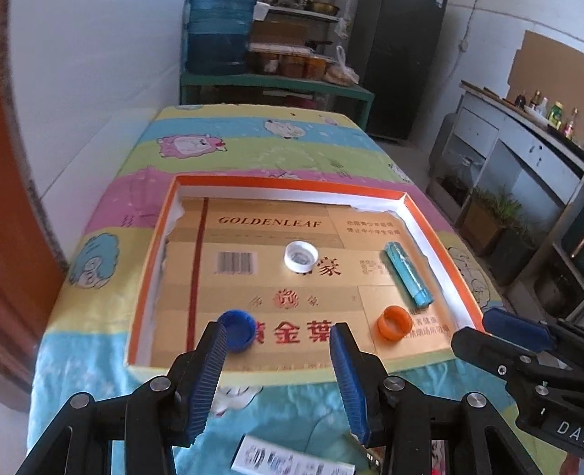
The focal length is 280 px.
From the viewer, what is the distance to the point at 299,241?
271 millimetres

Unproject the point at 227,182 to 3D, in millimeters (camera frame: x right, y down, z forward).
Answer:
(-75, -65, 319)

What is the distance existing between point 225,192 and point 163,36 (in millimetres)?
574

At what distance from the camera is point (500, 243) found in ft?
3.63

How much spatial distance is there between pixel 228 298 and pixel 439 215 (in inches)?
13.94

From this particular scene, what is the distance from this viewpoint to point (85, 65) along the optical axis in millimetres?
214

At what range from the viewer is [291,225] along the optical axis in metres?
0.31

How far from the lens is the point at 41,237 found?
0.18 metres

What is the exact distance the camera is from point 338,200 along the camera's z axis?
1.176 ft

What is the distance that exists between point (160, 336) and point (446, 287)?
0.28 m

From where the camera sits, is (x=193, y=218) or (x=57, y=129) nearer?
(x=57, y=129)

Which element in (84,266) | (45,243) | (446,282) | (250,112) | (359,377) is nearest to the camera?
(359,377)

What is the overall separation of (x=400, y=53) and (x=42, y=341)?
2.44m

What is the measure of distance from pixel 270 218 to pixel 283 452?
0.24 metres

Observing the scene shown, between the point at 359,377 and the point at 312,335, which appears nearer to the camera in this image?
the point at 359,377

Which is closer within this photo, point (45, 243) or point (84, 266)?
point (45, 243)

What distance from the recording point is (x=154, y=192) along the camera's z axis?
324mm

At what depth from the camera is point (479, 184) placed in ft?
4.06

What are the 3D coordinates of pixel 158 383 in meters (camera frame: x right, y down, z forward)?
(-0.041, 0.044, 0.072)

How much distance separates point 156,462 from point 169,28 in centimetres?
89.9

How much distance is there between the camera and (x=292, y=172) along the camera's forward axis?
41.6 centimetres

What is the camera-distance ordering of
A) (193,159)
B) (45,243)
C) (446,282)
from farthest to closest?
(193,159)
(446,282)
(45,243)

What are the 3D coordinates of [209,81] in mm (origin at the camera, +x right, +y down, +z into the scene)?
(-312, -611, 950)
